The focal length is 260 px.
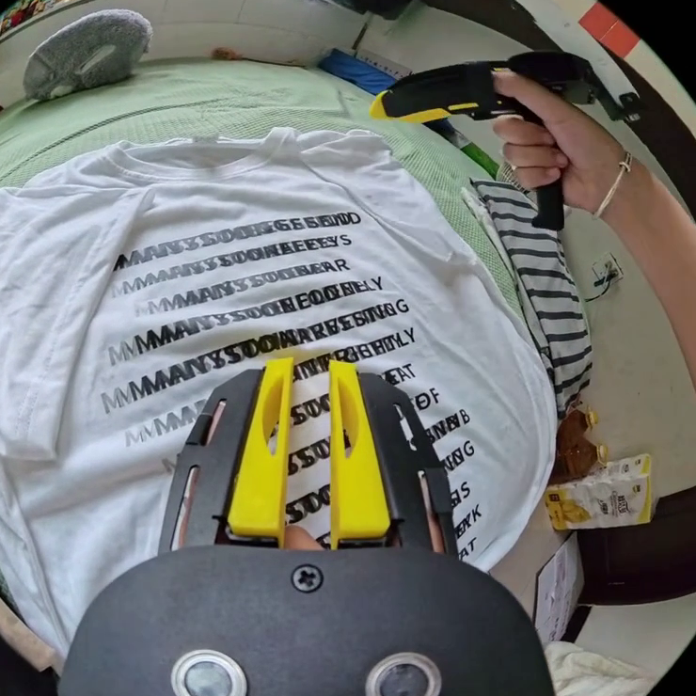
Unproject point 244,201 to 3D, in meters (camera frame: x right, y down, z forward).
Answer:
(-0.113, -0.171, 0.265)

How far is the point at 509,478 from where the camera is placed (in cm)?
26.6

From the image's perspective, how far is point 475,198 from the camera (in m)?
0.524

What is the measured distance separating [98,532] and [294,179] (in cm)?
43.4

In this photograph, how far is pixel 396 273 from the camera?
30.5 centimetres

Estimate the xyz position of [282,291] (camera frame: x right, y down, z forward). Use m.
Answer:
(-0.059, -0.054, 0.237)

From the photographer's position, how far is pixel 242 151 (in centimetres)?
29.9

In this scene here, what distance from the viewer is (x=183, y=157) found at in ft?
0.846

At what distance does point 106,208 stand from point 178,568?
0.340m

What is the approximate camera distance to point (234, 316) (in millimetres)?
206

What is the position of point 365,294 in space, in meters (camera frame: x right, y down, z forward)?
(0.019, -0.055, 0.274)

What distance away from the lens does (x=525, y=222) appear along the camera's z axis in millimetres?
496

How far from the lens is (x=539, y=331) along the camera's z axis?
419 millimetres

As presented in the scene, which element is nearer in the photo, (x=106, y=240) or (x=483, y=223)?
(x=106, y=240)

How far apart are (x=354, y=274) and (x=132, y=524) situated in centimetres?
30.1

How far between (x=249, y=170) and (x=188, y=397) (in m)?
0.306

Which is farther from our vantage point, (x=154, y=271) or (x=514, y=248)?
(x=514, y=248)

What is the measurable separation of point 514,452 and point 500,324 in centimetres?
18.0

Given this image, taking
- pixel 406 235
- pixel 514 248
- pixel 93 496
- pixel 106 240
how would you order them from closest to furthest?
pixel 93 496 → pixel 106 240 → pixel 406 235 → pixel 514 248

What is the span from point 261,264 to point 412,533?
0.805 feet

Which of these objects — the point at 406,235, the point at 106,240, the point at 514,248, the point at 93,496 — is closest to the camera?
the point at 93,496

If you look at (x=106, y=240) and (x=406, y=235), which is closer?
(x=106, y=240)

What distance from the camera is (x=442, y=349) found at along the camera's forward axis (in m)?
0.287
